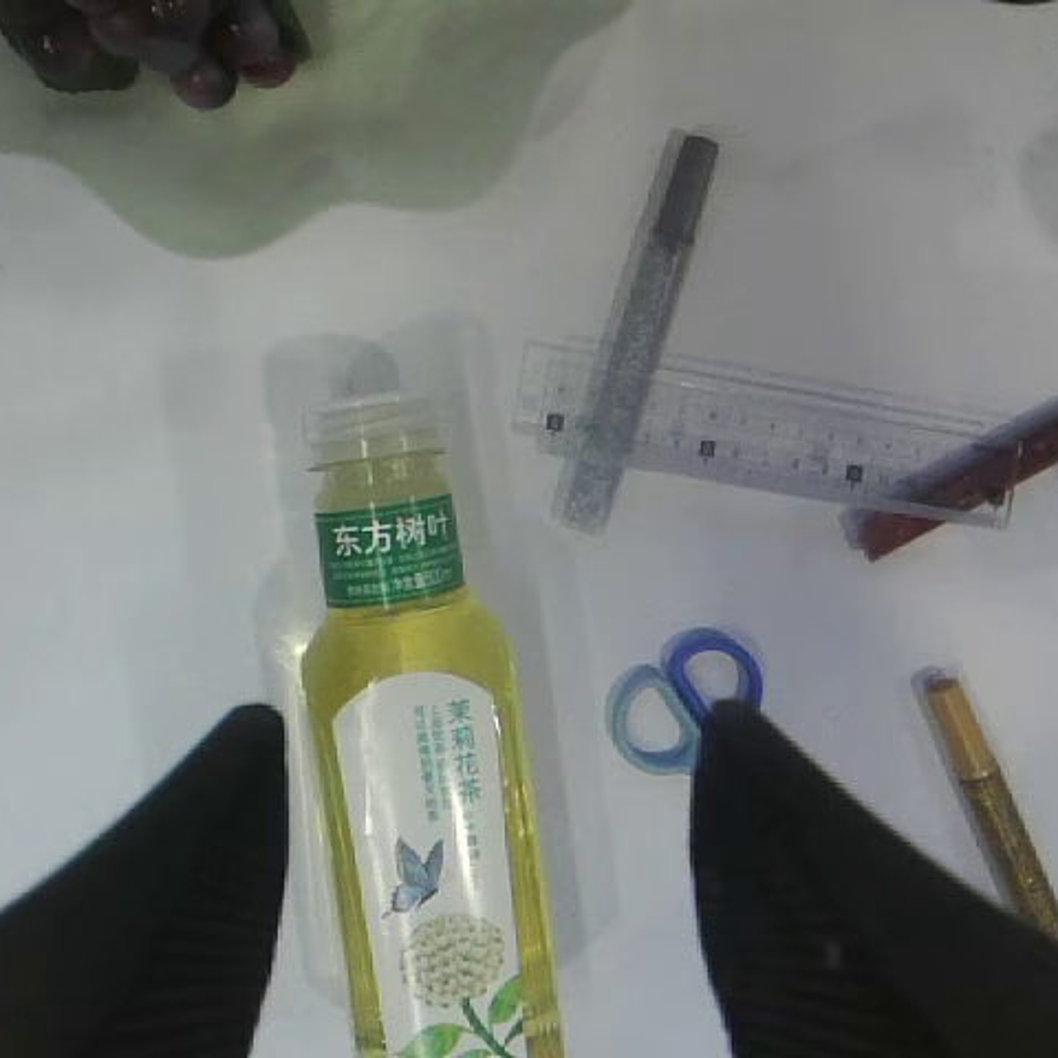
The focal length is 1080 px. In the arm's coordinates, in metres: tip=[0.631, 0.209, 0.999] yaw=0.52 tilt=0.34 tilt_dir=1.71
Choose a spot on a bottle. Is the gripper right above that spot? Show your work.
Bottle: at (408, 662)
Going straight down, the gripper lands at: (395, 576)
Gap right in the picture ~ 0.004 m
Gap up in the picture ~ -0.022 m
Picture right, in the arm's axes = (cos(yaw), sin(yaw)) = (cos(0.52), sin(0.52)) = (0.868, 0.497)
Picture up, in the arm's axes = (-sin(yaw), cos(yaw)) = (-0.497, 0.868)
Move = gap right * picture right + gap up * picture up = 0.004 * (0.868, 0.497) + (-0.022) * (-0.497, 0.868) = (0.014, -0.017) m
Goal = tip + move = (0.631, 0.209) + (0.014, -0.017) = (0.645, 0.192) m
Distance to move = sqrt(0.014**2 + (-0.017)**2) = 0.022 m
Lined up (within 0.02 m)? 0.022 >= 0.02, so no
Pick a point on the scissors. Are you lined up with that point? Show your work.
Scissors: at (673, 682)
Going straight down, the gripper lands at: (395, 576)
Gap right in the picture ~ 0.095 m
Gap up in the picture ~ -0.042 m
Picture right, in the arm's axes = (cos(yaw), sin(yaw)) = (cos(0.52), sin(0.52)) = (0.868, 0.497)
Picture up, in the arm's axes = (-sin(yaw), cos(yaw)) = (-0.497, 0.868)
Move = gap right * picture right + gap up * picture up = 0.095 * (0.868, 0.497) + (-0.042) * (-0.497, 0.868) = (0.103, 0.011) m
Goal = tip + move = (0.631, 0.209) + (0.103, 0.011) = (0.734, 0.220) m
Distance to move = sqrt(0.103**2 + 0.011**2) = 0.104 m
Lined up (within 0.02 m)? 0.104 >= 0.02, so no
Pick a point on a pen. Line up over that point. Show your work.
Pen: at (1006, 838)
Going straight down, the gripper lands at: (395, 576)
Gap right in the picture ~ 0.209 m
Gap up in the picture ~ -0.094 m
Picture right, in the arm's axes = (cos(yaw), sin(yaw)) = (cos(0.52), sin(0.52)) = (0.868, 0.497)
Picture up, in the arm's axes = (-sin(yaw), cos(yaw)) = (-0.497, 0.868)
Move = gap right * picture right + gap up * picture up = 0.209 * (0.868, 0.497) + (-0.094) * (-0.497, 0.868) = (0.228, 0.022) m
Goal = tip + move = (0.631, 0.209) + (0.228, 0.022) = (0.859, 0.231) m
Distance to move = sqrt(0.228**2 + 0.022**2) = 0.229 m
Already lined up (within 0.02 m)? 0.229 >= 0.02, so no
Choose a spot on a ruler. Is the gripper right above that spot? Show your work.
Ruler: at (730, 424)
Going straight down, the gripper lands at: (395, 576)
Gap right in the picture ~ 0.113 m
Gap up in the picture ~ 0.044 m
Picture right, in the arm's axes = (cos(yaw), sin(yaw)) = (cos(0.52), sin(0.52)) = (0.868, 0.497)
Picture up, in the arm's axes = (-sin(yaw), cos(yaw)) = (-0.497, 0.868)
Move = gap right * picture right + gap up * picture up = 0.113 * (0.868, 0.497) + 0.044 * (-0.497, 0.868) = (0.076, 0.094) m
Goal = tip + move = (0.631, 0.209) + (0.076, 0.094) = (0.707, 0.303) m
Distance to move = sqrt(0.076**2 + 0.094**2) = 0.121 m
Lined up (within 0.02 m)? 0.121 >= 0.02, so no
